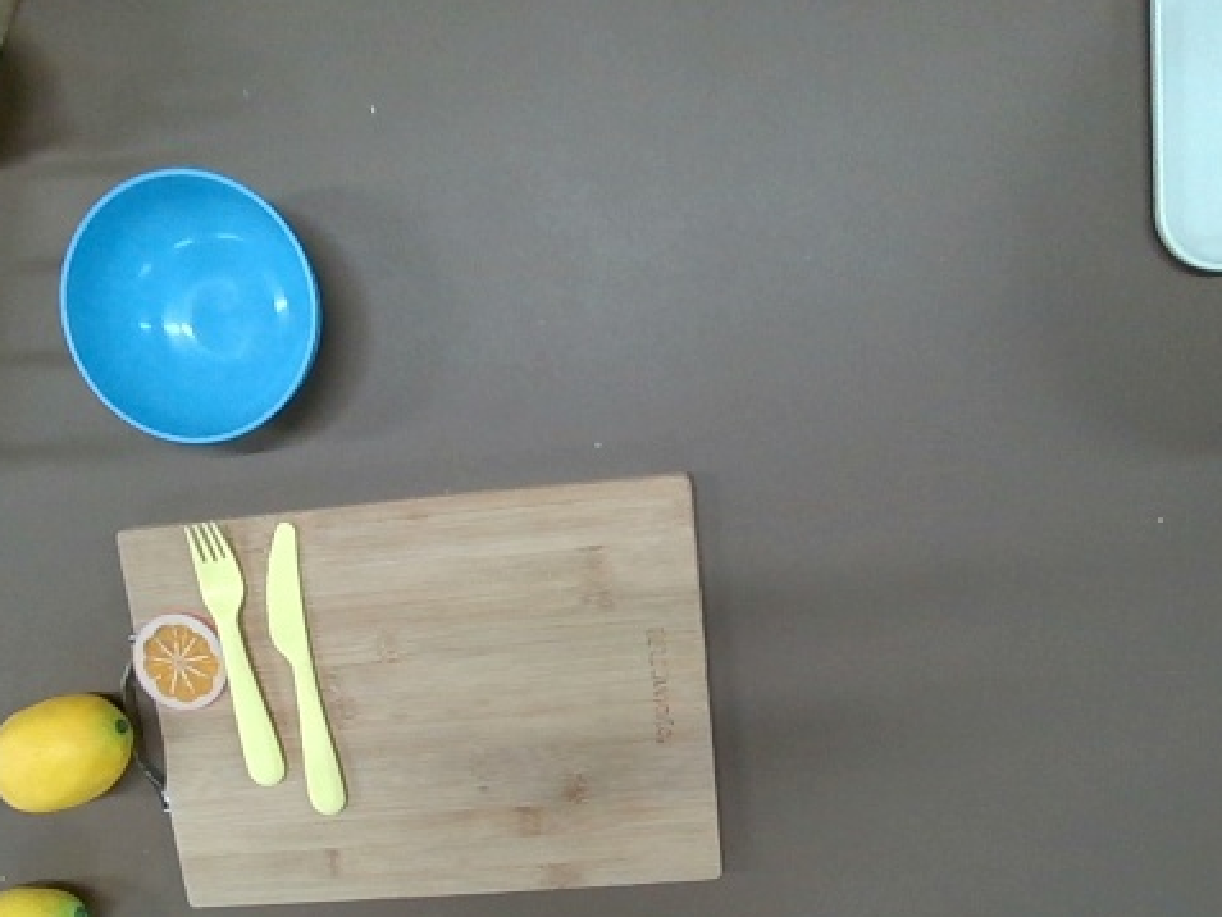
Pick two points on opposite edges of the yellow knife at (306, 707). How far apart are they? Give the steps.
Physical size ≈ 16.6 cm
Opposite edges: (274, 537), (326, 812)
Size in the image = sqrt((326 - 274)^2 + (812 - 537)^2) = 280 px
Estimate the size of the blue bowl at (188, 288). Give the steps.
Physical size ≈ 13.6 cm
Opposite edges: (190, 170), (190, 441)
Size in the image = 441 - 170 = 271 px
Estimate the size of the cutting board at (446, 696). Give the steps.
Physical size ≈ 32.5 cm
Opposite edges: (159, 719), (705, 676)
Size in the image = sqrt((705 - 159)^2 + (719 - 676)^2) = 548 px
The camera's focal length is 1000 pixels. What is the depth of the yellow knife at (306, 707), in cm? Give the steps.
Depth = focal length * physical size / size in the image = 1000 * 16.6 / 280 = 59.3 cm
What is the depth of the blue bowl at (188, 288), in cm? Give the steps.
Depth = focal length * physical size / size in the image = 1000 * 13.6 / 271 = 50.2 cm
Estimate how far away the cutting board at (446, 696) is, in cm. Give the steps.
Depth = focal length * physical size / size in the image = 1000 * 32.5 / 548 = 59.3 cm
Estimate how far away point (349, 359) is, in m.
0.553
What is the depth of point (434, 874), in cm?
60.0
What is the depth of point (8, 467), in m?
0.581
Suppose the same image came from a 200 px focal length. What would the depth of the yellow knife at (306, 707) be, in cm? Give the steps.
Depth = focal length * physical size / size in the image = 200 * 16.6 / 280 = 11.9 cm
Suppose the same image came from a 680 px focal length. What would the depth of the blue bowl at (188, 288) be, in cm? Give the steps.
Depth = focal length * physical size / size in the image = 680 * 13.6 / 271 = 34.1 cm
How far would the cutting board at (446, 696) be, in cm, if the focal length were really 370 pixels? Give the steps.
Depth = focal length * physical size / size in the image = 370 * 32.5 / 548 = 21.9 cm
